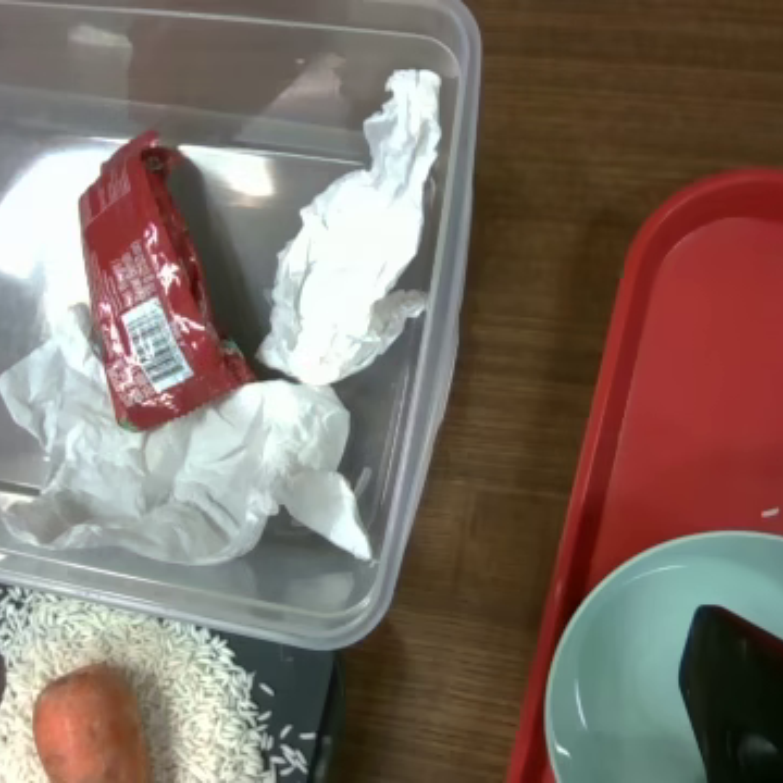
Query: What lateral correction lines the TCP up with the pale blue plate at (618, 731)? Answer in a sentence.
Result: The left/right displacement of the pale blue plate at (618, 731) relative to the tool tip is 4.0 inches right.
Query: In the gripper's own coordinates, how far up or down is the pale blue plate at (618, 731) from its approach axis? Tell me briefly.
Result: It's 6.1 inches down.
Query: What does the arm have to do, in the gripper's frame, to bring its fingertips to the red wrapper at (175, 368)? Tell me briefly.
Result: Move 2.5 inches left, 1.4 inches down and 6.7 inches forward.
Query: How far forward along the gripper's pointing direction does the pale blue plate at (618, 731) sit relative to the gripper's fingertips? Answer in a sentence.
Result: The pale blue plate at (618, 731) lies ahead of the gripper tips, along the gripper axis, by 4.2 inches.
